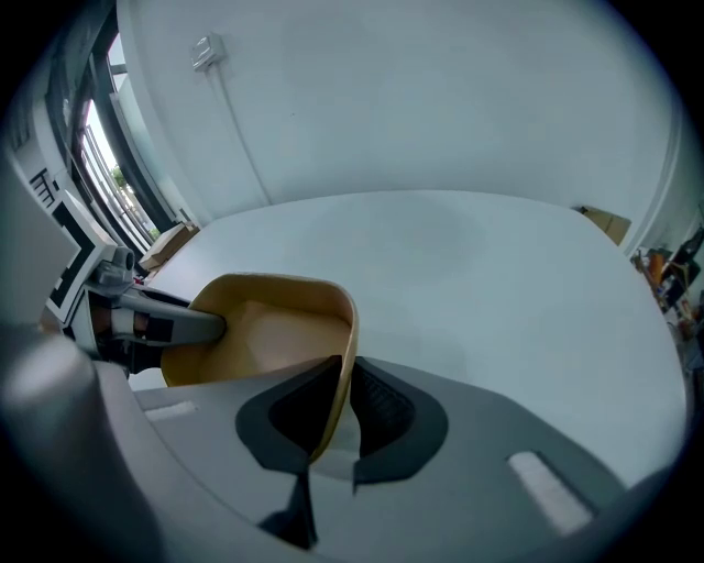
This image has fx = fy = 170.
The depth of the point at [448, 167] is 32.8cm.
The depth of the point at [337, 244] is 23.9cm.
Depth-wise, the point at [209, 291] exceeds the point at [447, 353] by 2.9cm.
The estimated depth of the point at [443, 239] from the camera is 19.9cm.
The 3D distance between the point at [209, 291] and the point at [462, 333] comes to 24.0cm.
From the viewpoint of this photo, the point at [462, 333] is 11.8cm away.
